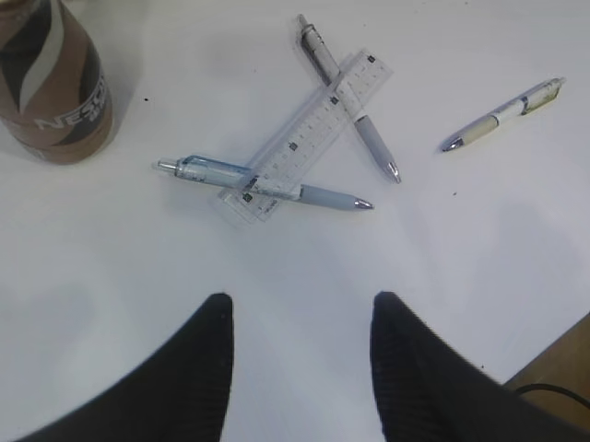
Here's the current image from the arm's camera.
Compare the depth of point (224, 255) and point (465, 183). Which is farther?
point (465, 183)

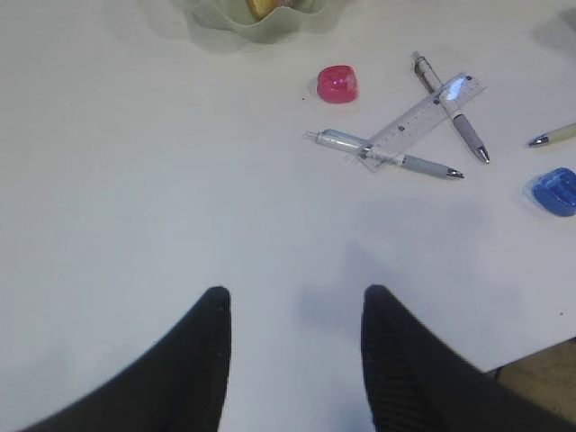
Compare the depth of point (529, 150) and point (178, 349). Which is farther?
point (529, 150)

